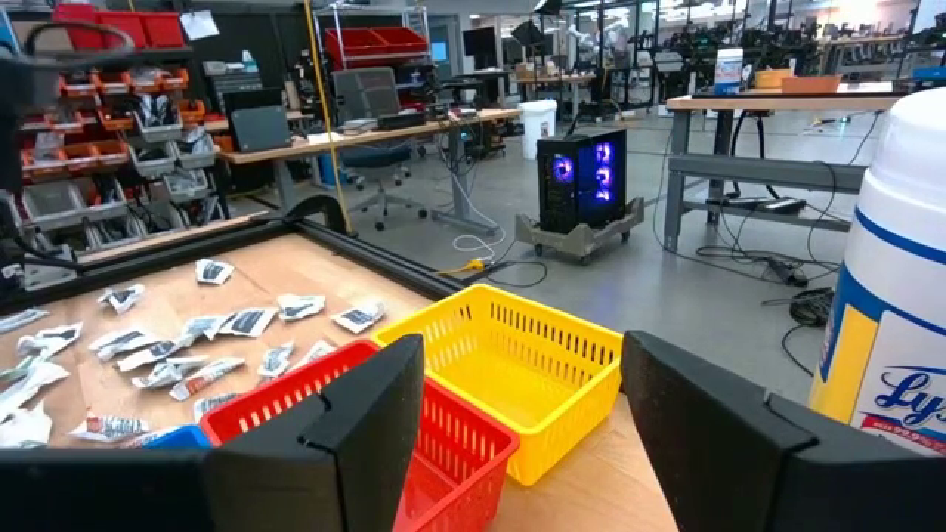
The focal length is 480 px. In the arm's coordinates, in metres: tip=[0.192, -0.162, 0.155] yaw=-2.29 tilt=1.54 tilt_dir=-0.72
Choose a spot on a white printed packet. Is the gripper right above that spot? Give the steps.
White printed packet: at (225, 364)
Where the gripper would land: below the image
Offset right in the image ≈ -0.243 m
Offset up in the image ≈ 0.261 m
Image right, in the arm's axes = (cos(yaw), sin(yaw)) = (cos(-2.29), sin(-2.29)) = (-0.659, -0.752)
Image up, in the arm's axes = (-sin(yaw), cos(yaw)) = (0.752, -0.659)
Move = offset right × image right + offset up × image up = -0.243 × (-0.659, -0.752) + 0.261 × (0.752, -0.659) = (0.356, 0.011) m
New position = tip + move = (0.192, -0.162) + (0.356, 0.011) = (0.548, -0.151) m
Length of the move = √(0.356² + 0.011²) = 0.356 m
Lined up (within 0.02 m)? 0.356 ≥ 0.02, so no
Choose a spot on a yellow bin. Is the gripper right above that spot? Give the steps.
Yellow bin: at (521, 356)
Where the gripper would land: below the image
Offset right in the image ≈ 0.014 m
Offset up in the image ≈ 0.228 m
Image right, in the arm's axes = (cos(yaw), sin(yaw)) = (cos(-2.29), sin(-2.29)) = (-0.659, -0.752)
Image up, in the arm's axes = (-sin(yaw), cos(yaw)) = (0.752, -0.659)
Move = offset right × image right + offset up × image up = 0.014 × (-0.659, -0.752) + 0.228 × (0.752, -0.659) = (0.162, -0.161) m
New position = tip + move = (0.192, -0.162) + (0.162, -0.161) = (0.354, -0.323) m
Length of the move = √(0.162² + (-0.161)²) = 0.228 m
Lined up (within 0.02 m)? 0.228 ≥ 0.02, so no
